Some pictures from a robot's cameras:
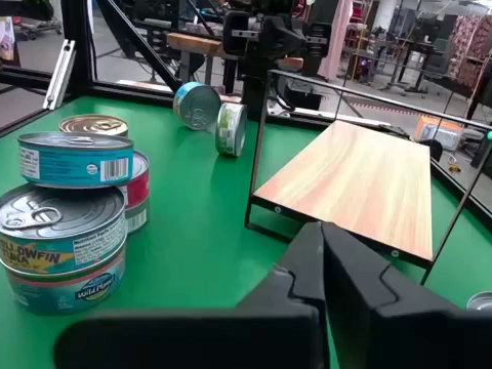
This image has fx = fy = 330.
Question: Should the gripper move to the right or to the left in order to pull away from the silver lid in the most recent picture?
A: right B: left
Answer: A

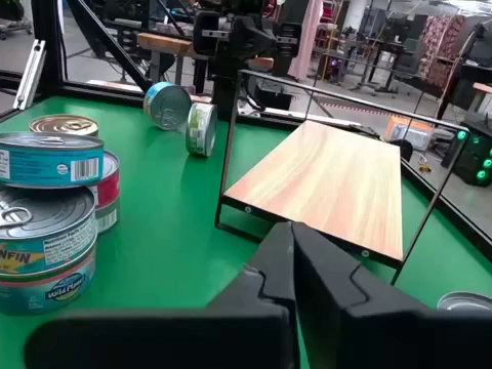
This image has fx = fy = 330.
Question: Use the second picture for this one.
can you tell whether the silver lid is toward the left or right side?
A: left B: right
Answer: A

